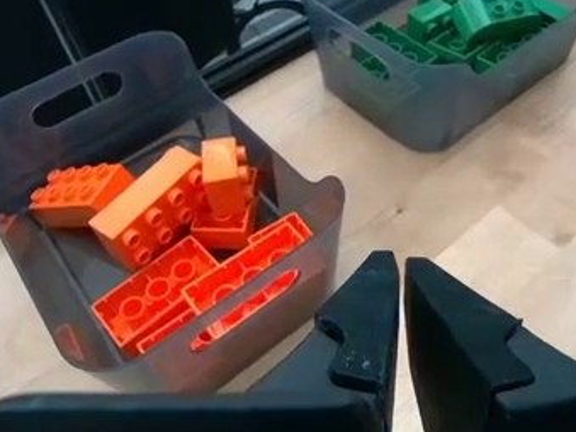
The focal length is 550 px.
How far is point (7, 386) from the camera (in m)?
0.292
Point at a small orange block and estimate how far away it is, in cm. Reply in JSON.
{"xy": [228, 191], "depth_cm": 30.4}
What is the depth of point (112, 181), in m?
0.319
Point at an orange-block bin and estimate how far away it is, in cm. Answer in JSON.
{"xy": [141, 310], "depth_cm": 28.4}
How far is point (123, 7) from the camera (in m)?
1.451
